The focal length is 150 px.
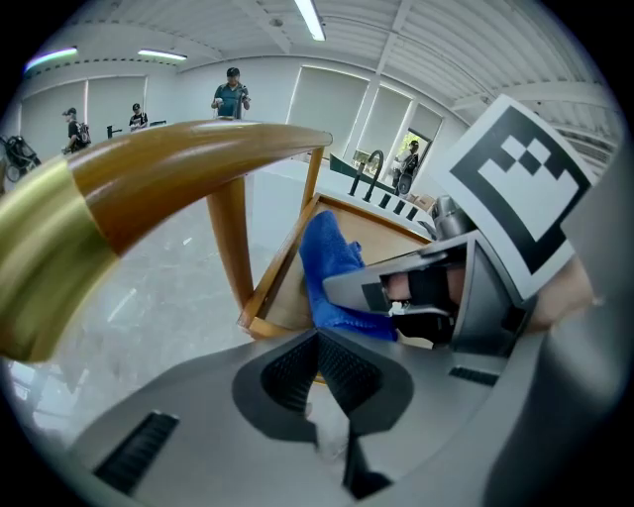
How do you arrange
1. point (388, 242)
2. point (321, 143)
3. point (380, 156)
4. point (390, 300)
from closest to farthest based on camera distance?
point (390, 300)
point (321, 143)
point (388, 242)
point (380, 156)

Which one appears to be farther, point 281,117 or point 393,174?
point 393,174

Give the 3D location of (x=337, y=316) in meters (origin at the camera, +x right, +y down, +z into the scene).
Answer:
(0.018, 0.052, 0.120)

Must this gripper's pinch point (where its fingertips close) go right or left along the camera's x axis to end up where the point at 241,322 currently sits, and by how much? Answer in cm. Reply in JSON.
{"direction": "left", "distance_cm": 6.8}

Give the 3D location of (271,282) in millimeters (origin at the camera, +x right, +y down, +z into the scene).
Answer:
(-43, 27, 141)

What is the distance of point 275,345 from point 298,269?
106mm

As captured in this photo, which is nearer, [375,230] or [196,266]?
[375,230]

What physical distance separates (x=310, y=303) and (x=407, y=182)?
397.5 cm

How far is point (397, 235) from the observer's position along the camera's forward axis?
0.31 metres

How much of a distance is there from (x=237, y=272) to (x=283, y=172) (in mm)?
921

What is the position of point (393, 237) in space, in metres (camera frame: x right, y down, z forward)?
(0.168, -0.038, 0.300)

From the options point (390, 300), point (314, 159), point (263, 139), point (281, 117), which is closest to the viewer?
point (263, 139)

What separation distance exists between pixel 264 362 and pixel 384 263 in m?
0.09

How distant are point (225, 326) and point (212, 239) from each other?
72.3cm

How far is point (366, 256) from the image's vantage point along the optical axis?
22.9 centimetres

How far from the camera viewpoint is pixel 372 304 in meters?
0.09

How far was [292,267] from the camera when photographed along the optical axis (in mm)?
179

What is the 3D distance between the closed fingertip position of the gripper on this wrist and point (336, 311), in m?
0.02

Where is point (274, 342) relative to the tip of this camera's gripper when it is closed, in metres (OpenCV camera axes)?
(-0.033, 0.000, -0.028)

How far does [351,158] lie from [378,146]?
734 mm

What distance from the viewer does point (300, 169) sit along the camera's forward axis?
3.293 feet

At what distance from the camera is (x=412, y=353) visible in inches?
2.38

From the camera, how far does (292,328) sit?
0.424 ft

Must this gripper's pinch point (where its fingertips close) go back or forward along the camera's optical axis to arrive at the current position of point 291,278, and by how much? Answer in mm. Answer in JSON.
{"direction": "forward", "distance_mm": 58}

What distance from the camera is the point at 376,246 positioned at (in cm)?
25.9

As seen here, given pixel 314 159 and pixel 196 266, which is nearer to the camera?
pixel 314 159

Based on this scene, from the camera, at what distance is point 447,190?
2.87 m
